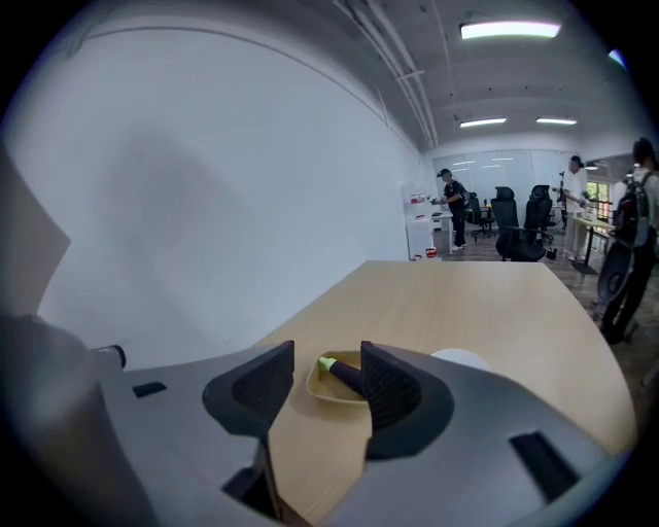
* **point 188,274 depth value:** 32.7 cm
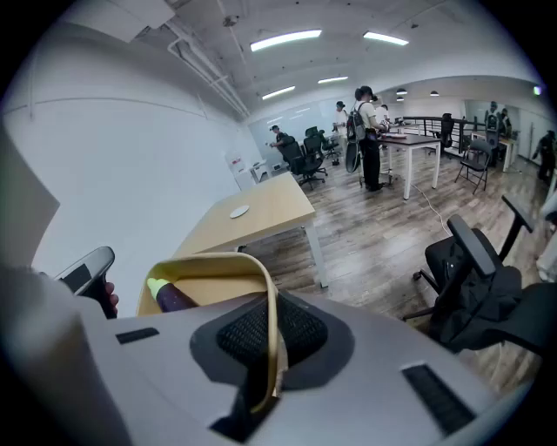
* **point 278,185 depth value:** 107.7 cm
